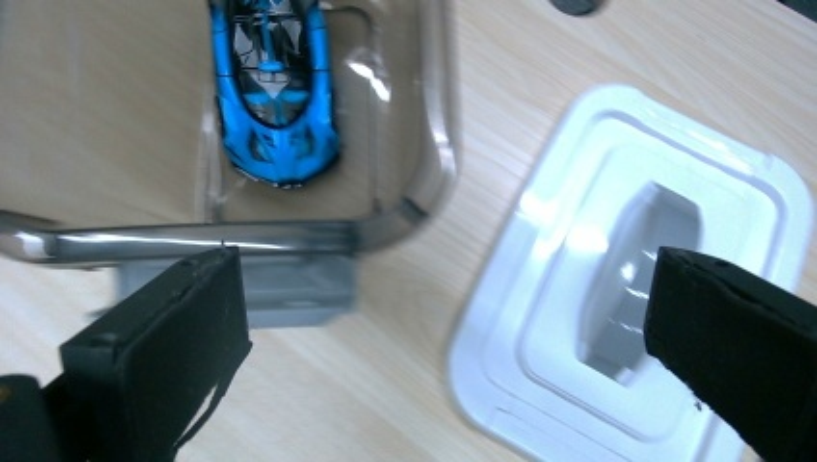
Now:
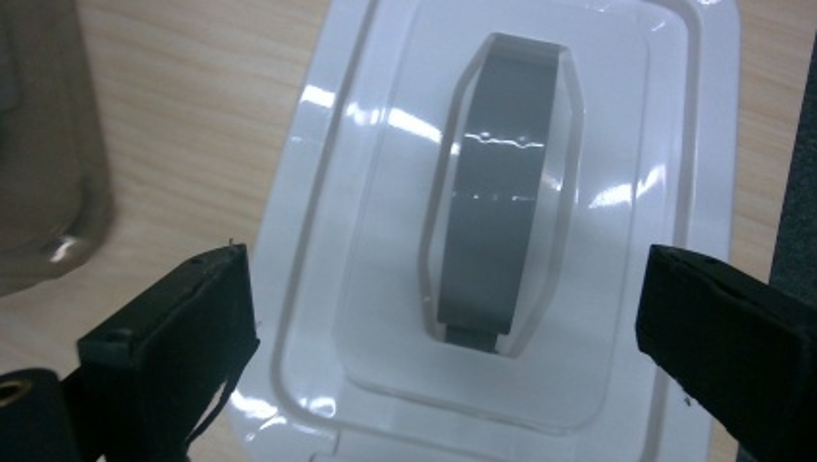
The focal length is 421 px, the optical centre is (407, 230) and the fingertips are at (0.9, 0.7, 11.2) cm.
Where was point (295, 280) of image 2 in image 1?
[503, 301]
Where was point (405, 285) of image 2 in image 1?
[568, 324]
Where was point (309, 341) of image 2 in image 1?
[502, 339]
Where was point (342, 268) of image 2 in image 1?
[531, 303]
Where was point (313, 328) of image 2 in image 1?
[505, 332]
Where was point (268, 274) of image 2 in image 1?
[489, 293]
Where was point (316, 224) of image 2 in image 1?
[522, 272]
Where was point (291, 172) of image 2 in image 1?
[513, 234]
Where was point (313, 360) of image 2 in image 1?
[501, 352]
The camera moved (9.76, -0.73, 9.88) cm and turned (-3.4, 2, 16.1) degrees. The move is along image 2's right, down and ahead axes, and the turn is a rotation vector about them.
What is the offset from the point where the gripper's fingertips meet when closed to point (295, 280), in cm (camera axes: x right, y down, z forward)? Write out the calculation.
Match in image 1: (503, 301)
Lens distortion: small
Corrected for the turn = (503, 301) rotated by (3.4, -2, -16.1) degrees = (499, 249)
Disparity in x = 499 - 295 = 204 px
Pixels from centre = 499 - 407 = 92 px
Depth = (focal length * move right - pixels from centre * move ahead) / disparity = (421 * 9.76 - 92 * 9.88) / 204 = (4108.96 - 908.96) / 204 = 3200 / 204 = 15.7 cm
Right of the camera = (x - centre x) * depth / focal length = (295 - 407) * 15.7 / 421 = -4.2 cm
Down from the camera = (y - centre y) * depth / focal length = (280 - 230) * 15.7 / 421 = 1.9 cm
Offset = (right, down, depth) - fingertips = (-4.2, 1.9, 15.7) - (0.9, 0.7, 11.2) = (-5.1, 1.2, 4.5) cm
Is that point where the fingertips would close? no
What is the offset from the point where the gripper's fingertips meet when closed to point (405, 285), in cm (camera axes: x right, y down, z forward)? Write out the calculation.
Match in image 1: (568, 324)
Lens distortion: small
Corrected for the turn = (568, 324) rotated by (3.4, -2, -16.1) degrees = (566, 252)
Disparity in x = 566 - 405 = 161 px
Pixels from centre = 566 - 407 = 159 px
Depth = (focal length * move right - pixels from centre * move ahead) / disparity = (421 * 9.76 - 159 * 9.88) / 161 = (4108.96 - 1570.92) / 161 = 2538.04 / 161 = 15.8 cm
Right of the camera = (x - centre x) * depth / focal length = (405 - 407) * 15.8 / 421 = -0.1 cm
Down from the camera = (y - centre y) * depth / focal length = (285 - 230) * 15.8 / 421 = 2.1 cm
Offset = (right, down, depth) - fingertips = (-0.1, 2.1, 15.8) - (0.9, 0.7, 11.2) = (-1.0, 1.4, 4.6) cm
Is that point where the fingertips would close? no
